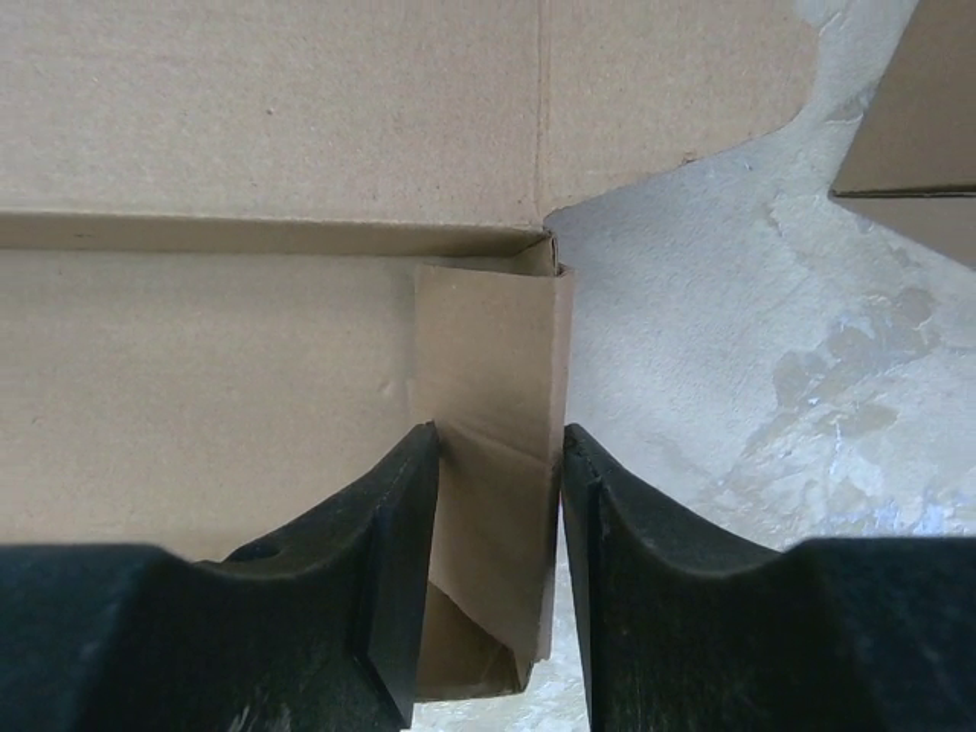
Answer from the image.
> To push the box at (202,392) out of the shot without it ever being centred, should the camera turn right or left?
right
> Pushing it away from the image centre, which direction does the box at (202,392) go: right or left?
left
